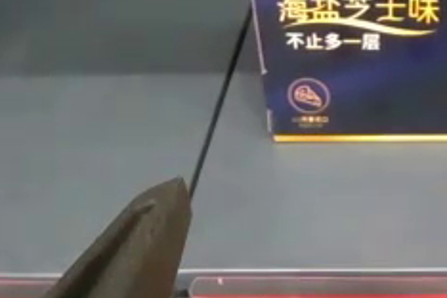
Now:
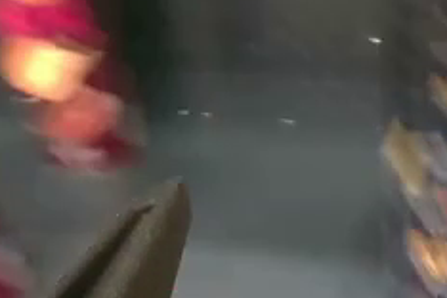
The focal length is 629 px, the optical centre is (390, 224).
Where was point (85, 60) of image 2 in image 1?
out of view
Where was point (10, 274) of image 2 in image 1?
out of view
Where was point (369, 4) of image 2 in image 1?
out of view
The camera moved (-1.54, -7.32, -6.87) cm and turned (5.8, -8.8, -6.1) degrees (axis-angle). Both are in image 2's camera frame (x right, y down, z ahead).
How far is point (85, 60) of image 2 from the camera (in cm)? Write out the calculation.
Match in image 1: out of view, so can't triangulate
Depth by eye ≈ 43.5 cm
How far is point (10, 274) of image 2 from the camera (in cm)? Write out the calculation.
Match in image 1: out of view, so can't triangulate
Depth by eye ≈ 36.9 cm
